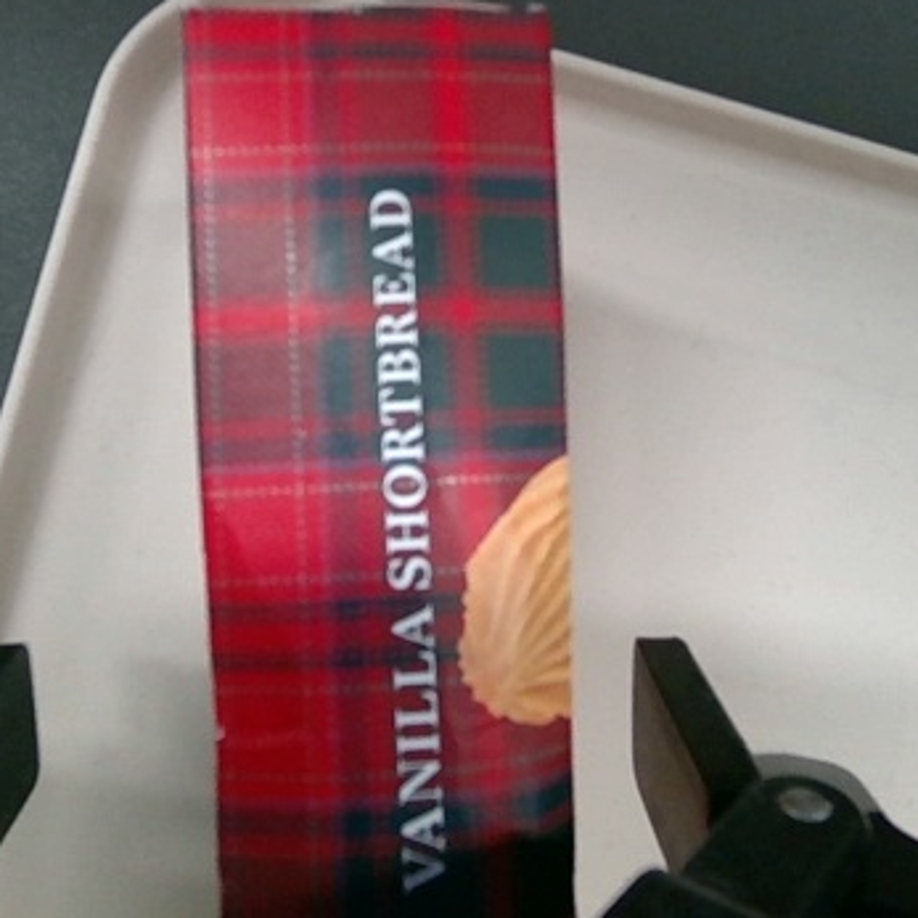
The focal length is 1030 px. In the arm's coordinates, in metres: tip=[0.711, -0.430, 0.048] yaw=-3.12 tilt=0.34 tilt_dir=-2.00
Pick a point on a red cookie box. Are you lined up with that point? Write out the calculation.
Red cookie box: at (374, 466)
Spot straight below the gripper: (325, 646)
Error right in the picture ≈ 0.002 m
Error up in the picture ≈ 0.029 m
Picture right, in the arm's axes = (cos(yaw), sin(yaw)) = (cos(-3.12), sin(-3.12)) = (-1.000, -0.022)
Picture up, in the arm's axes = (-sin(yaw), cos(yaw)) = (0.022, -1.000)
Move = error right · picture right + error up · picture up = 0.002 · (-1.000, -0.022) + 0.029 · (0.022, -1.000) = (-0.001, -0.029) m
Target = tip + move = (0.711, -0.430) + (-0.001, -0.029) = (0.710, -0.459) m
Distance to move = √((-0.001)² + (-0.029)²) = 0.029 m
Lined up (within 0.02 m)? 0.029 ≥ 0.02, so no
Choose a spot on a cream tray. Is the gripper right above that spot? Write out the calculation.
Cream tray: at (871, 414)
Spot straight below the gripper: (325, 646)
Error right in the picture ≈ 0.123 m
Error up in the picture ≈ 0.037 m
Picture right, in the arm's axes = (cos(yaw), sin(yaw)) = (cos(-3.12), sin(-3.12)) = (-1.000, -0.022)
Picture up, in the arm's axes = (-sin(yaw), cos(yaw)) = (0.022, -1.000)
Move = error right · picture right + error up · picture up = 0.123 · (-1.000, -0.022) + 0.037 · (0.022, -1.000) = (-0.122, -0.040) m
Target = tip + move = (0.711, -0.430) + (-0.122, -0.040) = (0.589, -0.470) m
Distance to move = √((-0.122)² + (-0.040)²) = 0.128 m
Lined up (within 0.02 m)? 0.128 ≥ 0.02, so no
